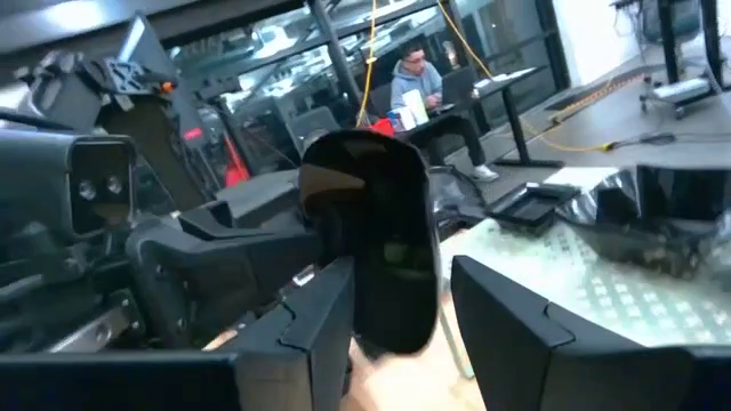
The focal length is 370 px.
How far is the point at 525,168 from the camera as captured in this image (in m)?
3.158

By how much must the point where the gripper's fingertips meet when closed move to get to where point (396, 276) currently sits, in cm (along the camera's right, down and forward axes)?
(-0.2, 0.8, 2.8)

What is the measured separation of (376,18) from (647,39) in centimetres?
267.2

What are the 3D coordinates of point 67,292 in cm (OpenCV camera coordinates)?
(-11.7, 3.3, 14.1)

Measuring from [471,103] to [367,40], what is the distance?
131.7cm

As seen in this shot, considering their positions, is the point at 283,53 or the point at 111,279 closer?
the point at 111,279

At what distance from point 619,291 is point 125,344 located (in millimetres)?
260

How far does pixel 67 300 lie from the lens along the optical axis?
0.458ft

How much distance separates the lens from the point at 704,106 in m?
2.883

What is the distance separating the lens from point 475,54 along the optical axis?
392.4 centimetres

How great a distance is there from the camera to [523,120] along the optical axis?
419.8 cm

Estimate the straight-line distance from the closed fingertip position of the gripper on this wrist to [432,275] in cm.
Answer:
2.0

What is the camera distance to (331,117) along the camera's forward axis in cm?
353.8

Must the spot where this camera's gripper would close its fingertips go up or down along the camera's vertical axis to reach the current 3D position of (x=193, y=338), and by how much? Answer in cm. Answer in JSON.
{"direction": "down", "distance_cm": 4.0}

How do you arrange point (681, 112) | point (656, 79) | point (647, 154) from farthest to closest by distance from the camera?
1. point (656, 79)
2. point (681, 112)
3. point (647, 154)

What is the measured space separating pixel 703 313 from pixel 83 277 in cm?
28.8

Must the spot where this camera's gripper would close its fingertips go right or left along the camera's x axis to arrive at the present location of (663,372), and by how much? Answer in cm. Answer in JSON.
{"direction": "right", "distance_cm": 1.9}

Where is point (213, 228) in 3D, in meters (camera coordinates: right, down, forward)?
(-0.080, 0.012, 0.186)

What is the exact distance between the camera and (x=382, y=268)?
143mm

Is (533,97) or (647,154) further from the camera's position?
(533,97)

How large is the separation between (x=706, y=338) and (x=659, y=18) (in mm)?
4083

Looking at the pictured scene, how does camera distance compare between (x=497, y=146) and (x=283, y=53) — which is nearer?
(x=283, y=53)

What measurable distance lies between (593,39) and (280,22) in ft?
10.729

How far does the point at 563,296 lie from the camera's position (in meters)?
0.239

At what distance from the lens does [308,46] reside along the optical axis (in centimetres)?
338.9

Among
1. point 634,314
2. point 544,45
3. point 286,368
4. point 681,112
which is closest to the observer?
point 286,368

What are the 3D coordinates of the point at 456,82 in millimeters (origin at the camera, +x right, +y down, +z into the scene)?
(609, -901, 2716)
